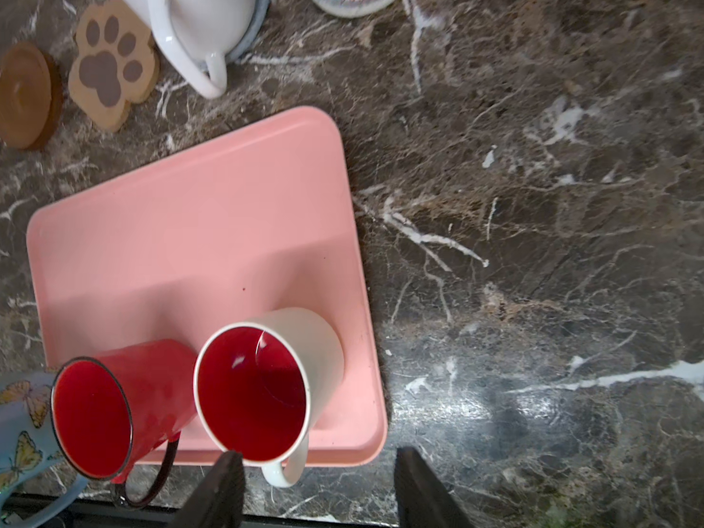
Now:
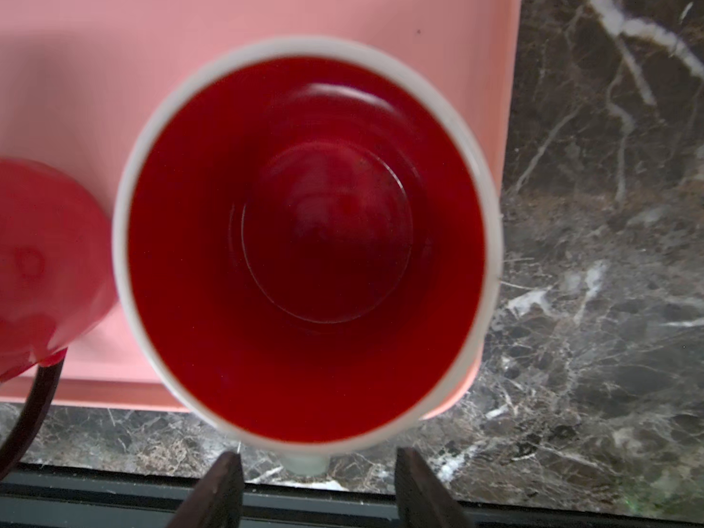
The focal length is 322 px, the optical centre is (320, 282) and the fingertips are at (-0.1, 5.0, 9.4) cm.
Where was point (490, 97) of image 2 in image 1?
[361, 283]
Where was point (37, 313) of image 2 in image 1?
[169, 414]
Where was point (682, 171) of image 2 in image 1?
[479, 302]
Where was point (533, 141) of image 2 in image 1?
[393, 297]
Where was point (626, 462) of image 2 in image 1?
[520, 495]
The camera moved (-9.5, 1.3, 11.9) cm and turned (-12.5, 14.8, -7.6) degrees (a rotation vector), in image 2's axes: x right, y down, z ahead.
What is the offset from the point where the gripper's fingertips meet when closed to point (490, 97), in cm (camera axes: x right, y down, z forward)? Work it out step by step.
Match in image 1: (361, 283)
Lens distortion: small
Corrected for the turn = (361, 283) rotated by (12.5, -14.8, 7.6) degrees = (282, 211)
Shift in x = 282 - 490 = -208 px
Pixels from centre = 282 - 320 = -38 px
Depth = (focal length * move right - pixels from centre * move ahead) / shift = (322 * (-9.5) - (-38) * 11.9) / (-208) = (-3059 - (-452.2)) / (-208) = -2606.8 / (-208) = 12.5 cm
Right of the camera: about 6.6 cm
Down from the camera: about -6.7 cm
Offset = (right, down, depth) - fingertips = (6.6, -6.7, 12.5) - (-0.1, 5.0, 9.4) = (6.7, -11.7, 3.1) cm
Between the fingers? no
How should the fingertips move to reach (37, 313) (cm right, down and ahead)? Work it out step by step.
Match in image 1: (169, 414)
Lens distortion: small
Corrected for the turn = (169, 414) rotated by (12.5, -14.8, 7.6) degrees = (50, 324)
Shift in x = 50 - 37 = 13 px
Pixels from centre = 50 - 320 = -270 px
Depth = (focal length * move right - pixels from centre * move ahead) / shift = (322 * (-9.5) - (-270) * 11.9) / 13 = (-3059 - (-3213)) / 13 = 154 / 13 = 11.8 cm
Right of the camera = (x - centre x) * depth / focal length = (37 - 320) * 11.8 / 322 = -10.4 cm
Down from the camera = (y - centre y) * depth / focal length = (313 - 282) * 11.8 / 322 = 1.1 cm
Offset = (right, down, depth) - fingertips = (-10.4, 1.1, 11.8) - (-0.1, 5.0, 9.4) = (-10.3, -3.9, 2.4) cm
Between the fingers? no
